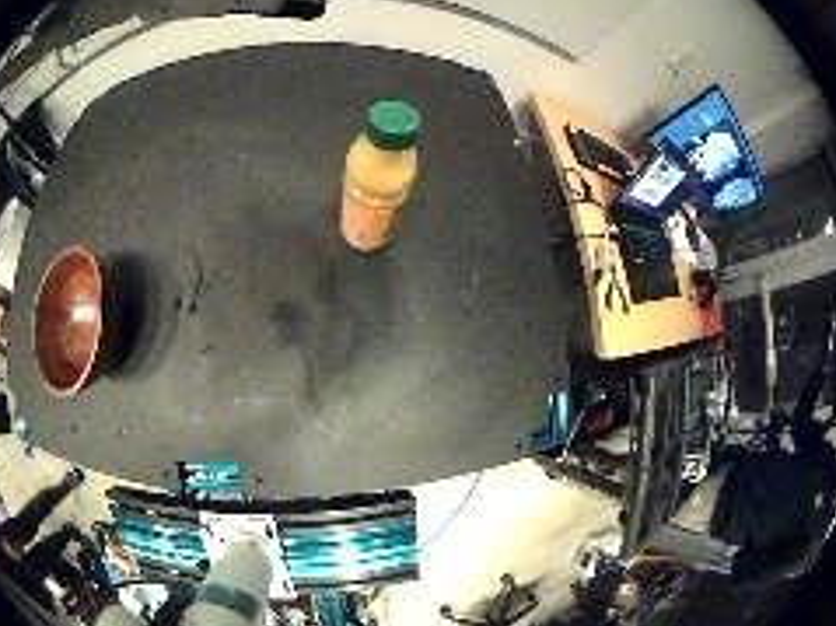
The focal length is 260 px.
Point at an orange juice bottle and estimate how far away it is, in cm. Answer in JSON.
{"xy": [379, 176], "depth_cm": 21.3}
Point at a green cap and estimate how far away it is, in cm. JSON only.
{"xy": [393, 120], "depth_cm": 17.3}
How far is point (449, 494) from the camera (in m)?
1.077
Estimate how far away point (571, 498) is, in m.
1.233
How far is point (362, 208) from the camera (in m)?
0.260
